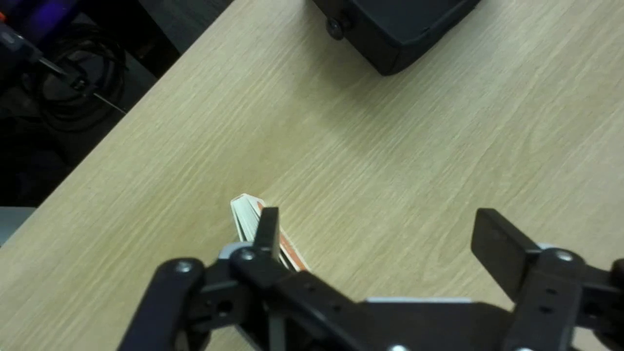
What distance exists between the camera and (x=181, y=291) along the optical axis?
96mm

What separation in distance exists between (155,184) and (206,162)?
5.7 cm

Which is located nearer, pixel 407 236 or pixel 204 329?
pixel 204 329

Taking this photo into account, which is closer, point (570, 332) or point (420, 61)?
point (570, 332)

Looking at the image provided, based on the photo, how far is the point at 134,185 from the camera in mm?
367

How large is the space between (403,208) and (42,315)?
37.6 cm

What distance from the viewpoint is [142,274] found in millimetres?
359

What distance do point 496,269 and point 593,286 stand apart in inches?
1.35

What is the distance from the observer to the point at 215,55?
38.0 centimetres

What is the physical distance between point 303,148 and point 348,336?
0.305 metres

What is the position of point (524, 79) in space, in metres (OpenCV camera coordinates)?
(0.226, -0.104, 0.381)

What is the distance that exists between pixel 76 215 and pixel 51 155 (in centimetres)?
89.3

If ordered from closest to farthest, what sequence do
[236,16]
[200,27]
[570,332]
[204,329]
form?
[570,332] < [204,329] < [236,16] < [200,27]

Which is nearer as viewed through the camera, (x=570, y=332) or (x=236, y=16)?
(x=570, y=332)

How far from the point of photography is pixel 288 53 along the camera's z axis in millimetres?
381

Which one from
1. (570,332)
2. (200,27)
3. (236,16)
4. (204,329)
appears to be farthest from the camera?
(200,27)

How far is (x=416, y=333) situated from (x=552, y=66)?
41.0cm

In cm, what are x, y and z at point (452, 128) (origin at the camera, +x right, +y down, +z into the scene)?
(14.7, -5.1, 37.6)

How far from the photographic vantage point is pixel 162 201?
1.198 feet

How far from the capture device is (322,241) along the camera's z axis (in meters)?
0.363

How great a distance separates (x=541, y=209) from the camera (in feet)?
1.213

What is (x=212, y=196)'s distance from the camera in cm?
36.6

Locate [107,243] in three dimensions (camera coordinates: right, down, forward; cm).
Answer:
(-20.6, 6.7, 36.1)
